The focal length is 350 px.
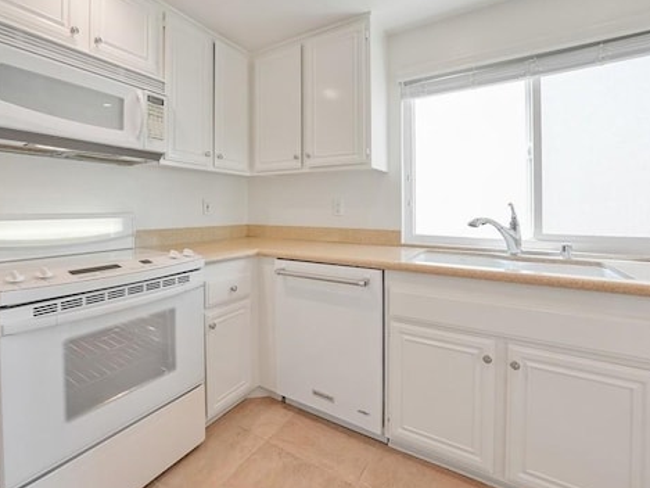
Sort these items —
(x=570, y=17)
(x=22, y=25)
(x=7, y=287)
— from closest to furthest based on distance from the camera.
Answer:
(x=7, y=287) < (x=22, y=25) < (x=570, y=17)

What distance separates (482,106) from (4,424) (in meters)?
2.56

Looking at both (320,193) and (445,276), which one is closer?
(445,276)

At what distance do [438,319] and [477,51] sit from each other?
4.94 ft

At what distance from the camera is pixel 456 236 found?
2.21m

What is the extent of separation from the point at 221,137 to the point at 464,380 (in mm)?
1849

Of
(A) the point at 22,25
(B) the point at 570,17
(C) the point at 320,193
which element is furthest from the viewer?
(C) the point at 320,193

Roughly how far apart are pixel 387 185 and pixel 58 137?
1.77 meters

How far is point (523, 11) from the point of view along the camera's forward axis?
195 cm

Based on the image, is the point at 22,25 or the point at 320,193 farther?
the point at 320,193

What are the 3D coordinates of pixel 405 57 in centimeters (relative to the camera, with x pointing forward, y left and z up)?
(223, -47, 114)

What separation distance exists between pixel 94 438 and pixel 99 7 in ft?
5.82

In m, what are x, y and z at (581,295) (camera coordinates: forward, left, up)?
(1.30, -0.85, -0.18)

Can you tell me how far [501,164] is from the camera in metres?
2.11

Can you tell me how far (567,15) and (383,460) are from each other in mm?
2284

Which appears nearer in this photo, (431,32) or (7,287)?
(7,287)

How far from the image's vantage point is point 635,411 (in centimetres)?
126

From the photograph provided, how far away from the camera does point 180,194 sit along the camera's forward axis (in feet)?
7.26

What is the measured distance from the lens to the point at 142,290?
1.29 m

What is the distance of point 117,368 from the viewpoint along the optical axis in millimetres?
1251

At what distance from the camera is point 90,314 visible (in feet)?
3.64

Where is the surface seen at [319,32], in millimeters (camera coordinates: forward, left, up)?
(2144, 48, 1280)

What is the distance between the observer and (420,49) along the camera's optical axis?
86.3 inches
